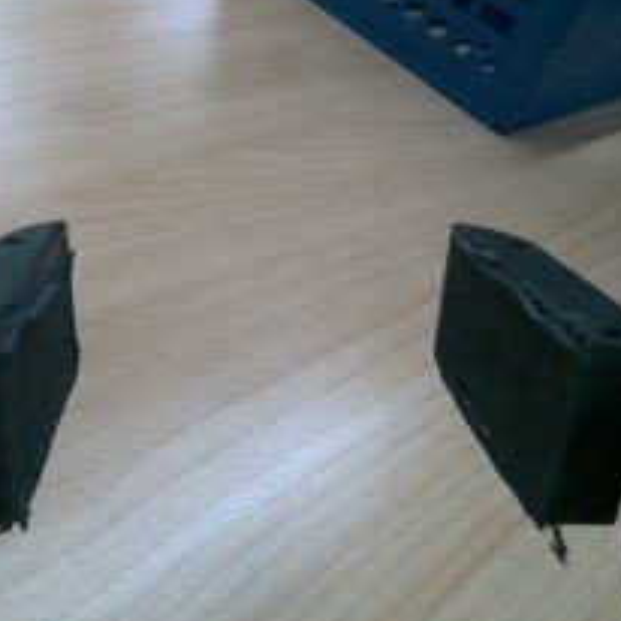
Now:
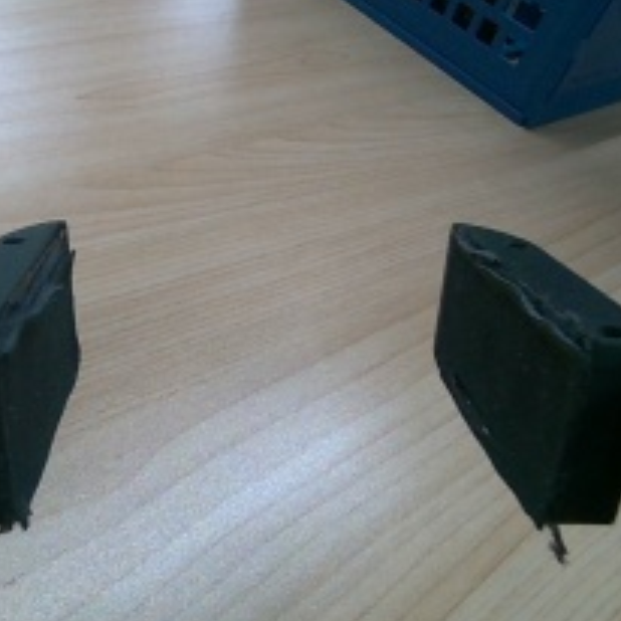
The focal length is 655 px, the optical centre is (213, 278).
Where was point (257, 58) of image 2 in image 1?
[234, 68]
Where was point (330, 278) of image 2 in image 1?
[304, 289]
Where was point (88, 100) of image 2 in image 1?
[64, 113]
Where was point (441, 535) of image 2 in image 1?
[413, 545]
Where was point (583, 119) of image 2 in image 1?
[558, 124]
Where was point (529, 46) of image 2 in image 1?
[502, 54]
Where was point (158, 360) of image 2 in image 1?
[131, 375]
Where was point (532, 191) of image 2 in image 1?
[506, 198]
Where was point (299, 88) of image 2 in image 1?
[276, 98]
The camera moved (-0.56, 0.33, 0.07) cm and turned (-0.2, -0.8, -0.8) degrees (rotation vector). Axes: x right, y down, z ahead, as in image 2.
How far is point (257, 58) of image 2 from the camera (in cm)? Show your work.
In image 1: (234, 68)
Lens distortion: small
With the camera's turn undone = (234, 68) rotated by (0.2, 0.8, 0.8) degrees = (246, 66)
Parallax in x = 246 − 257 = -11 px
Pixels from centre = 246 − 213 = 33 px
Depth = (focal length × move right − pixels from centre × move ahead) ÷ parallax = (655 × (-0.56) − 33 × 0.07) ÷ (-11) = (-366.8 − 2.31) ÷ (-11) = -369.11 ÷ (-11) = 33.6 cm
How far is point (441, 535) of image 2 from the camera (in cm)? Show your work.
In image 1: (413, 545)
Lens distortion: small
With the camera's turn undone = (413, 545) rotated by (0.2, 0.8, 0.8) degrees = (419, 546)
Parallax in x = 419 − 441 = -22 px
Pixels from centre = 419 − 213 = 206 px
Depth = (focal length × move right − pixels from centre × move ahead) ÷ parallax = (655 × (-0.56) − 206 × 0.07) ÷ (-22) = (-366.8 − 14.42) ÷ (-22) = -381.22 ÷ (-22) = 17.3 cm
